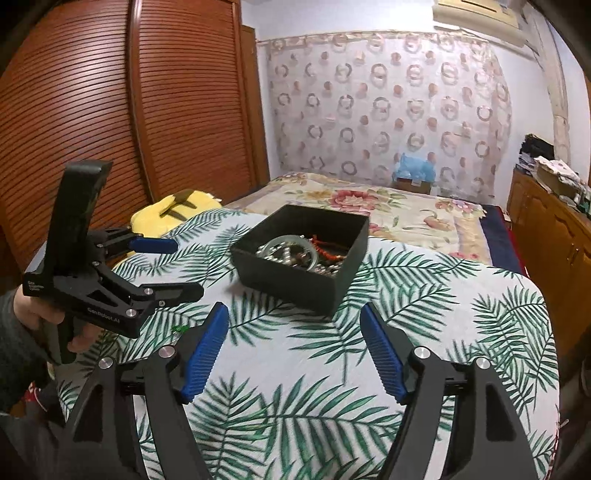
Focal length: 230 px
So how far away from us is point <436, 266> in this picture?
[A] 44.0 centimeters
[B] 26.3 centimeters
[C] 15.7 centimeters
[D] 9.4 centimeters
B
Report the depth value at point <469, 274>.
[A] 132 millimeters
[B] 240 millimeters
B
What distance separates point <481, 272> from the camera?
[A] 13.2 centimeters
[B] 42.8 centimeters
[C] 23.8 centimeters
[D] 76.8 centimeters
C
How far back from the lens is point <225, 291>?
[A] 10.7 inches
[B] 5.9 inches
A
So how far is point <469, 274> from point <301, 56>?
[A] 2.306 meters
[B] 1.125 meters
A
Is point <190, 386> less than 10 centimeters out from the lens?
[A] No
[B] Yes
B
